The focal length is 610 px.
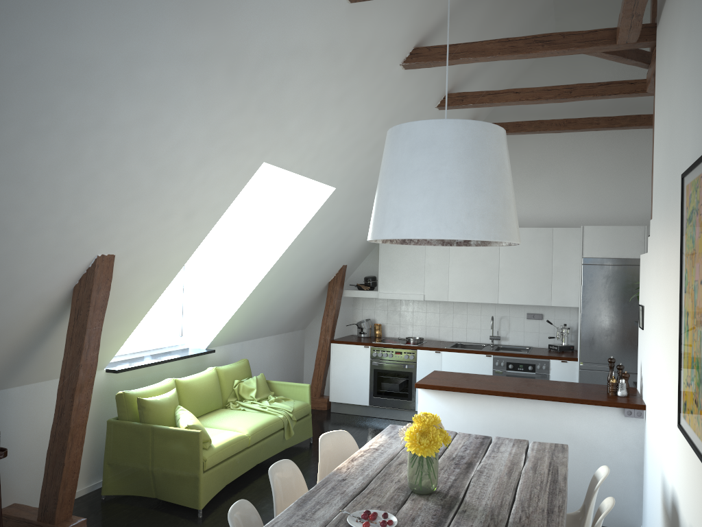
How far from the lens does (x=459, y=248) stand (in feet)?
24.3

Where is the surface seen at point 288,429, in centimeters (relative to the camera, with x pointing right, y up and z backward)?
(-59, -157, -577)

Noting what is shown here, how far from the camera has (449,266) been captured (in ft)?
24.4

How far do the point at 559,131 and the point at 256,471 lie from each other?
5.00m

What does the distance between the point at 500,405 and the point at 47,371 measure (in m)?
3.35

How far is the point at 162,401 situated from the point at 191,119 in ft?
7.75

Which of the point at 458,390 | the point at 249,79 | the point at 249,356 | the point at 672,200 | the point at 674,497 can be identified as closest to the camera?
the point at 674,497

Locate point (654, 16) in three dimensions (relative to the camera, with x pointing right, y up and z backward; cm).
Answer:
(243, 198, -488)

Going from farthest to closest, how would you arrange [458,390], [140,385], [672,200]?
[140,385], [458,390], [672,200]

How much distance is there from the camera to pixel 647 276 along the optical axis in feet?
14.5

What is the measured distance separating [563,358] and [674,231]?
372cm

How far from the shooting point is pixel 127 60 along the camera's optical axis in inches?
113

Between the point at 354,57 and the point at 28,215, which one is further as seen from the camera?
the point at 354,57

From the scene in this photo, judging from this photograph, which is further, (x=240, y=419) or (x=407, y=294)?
(x=407, y=294)

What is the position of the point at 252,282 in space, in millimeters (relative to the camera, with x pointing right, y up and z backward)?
(-987, -189, -6098)

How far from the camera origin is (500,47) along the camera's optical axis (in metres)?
4.67

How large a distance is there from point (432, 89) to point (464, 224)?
369 cm

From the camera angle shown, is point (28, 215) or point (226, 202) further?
point (226, 202)

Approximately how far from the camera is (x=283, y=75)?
388 cm

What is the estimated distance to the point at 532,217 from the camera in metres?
7.55

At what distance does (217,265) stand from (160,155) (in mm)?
2793

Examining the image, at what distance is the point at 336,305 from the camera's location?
7.78 m

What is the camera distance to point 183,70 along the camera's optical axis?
3.18 m
